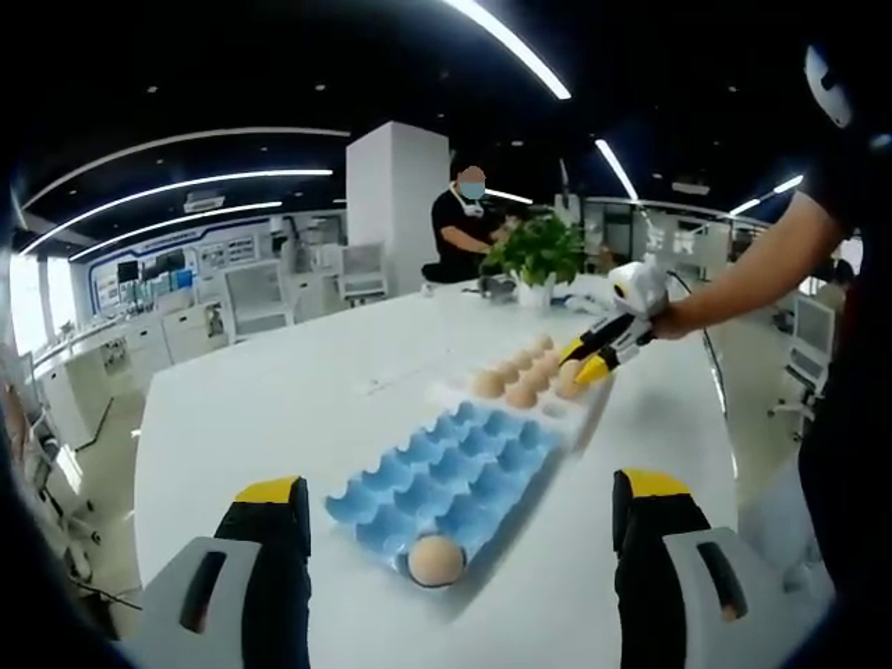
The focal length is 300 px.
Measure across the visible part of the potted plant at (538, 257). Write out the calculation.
Physical span ≈ 24.1 cm
Edges: (514, 230), (561, 282)
Span in the image = sqrt((561 - 514)^2 + (282 - 230)^2) = 70 px
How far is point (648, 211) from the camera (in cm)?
484.7
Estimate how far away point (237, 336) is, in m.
1.555
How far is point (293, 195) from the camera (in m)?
5.441
